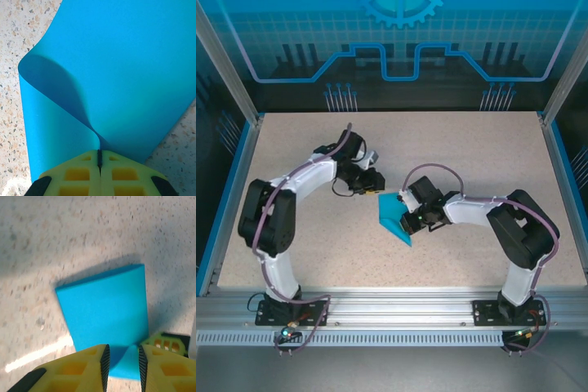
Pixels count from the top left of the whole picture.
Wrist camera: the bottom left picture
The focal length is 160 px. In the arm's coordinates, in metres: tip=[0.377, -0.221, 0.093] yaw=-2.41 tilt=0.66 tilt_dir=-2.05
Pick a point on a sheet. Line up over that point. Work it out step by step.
Sheet: at (103, 306)
Going straight down, the gripper lands at: (79, 313)
Error right in the picture ~ 0.026 m
Error up in the picture ~ 0.004 m
Picture right, in the arm's axes = (cos(yaw), sin(yaw)) = (cos(-2.41), sin(-2.41)) = (-0.744, -0.668)
Picture up, in the arm's axes = (-sin(yaw), cos(yaw)) = (0.668, -0.744)
Move = error right * picture right + error up * picture up = 0.026 * (-0.744, -0.668) + 0.004 * (0.668, -0.744) = (-0.017, -0.020) m
Goal = tip + move = (0.377, -0.221) + (-0.017, -0.020) = (0.360, -0.241) m
Length of the move = sqrt((-0.017)**2 + (-0.020)**2) = 0.026 m
Lined up to begin with (within 0.02 m)? 0.026 >= 0.02, so no
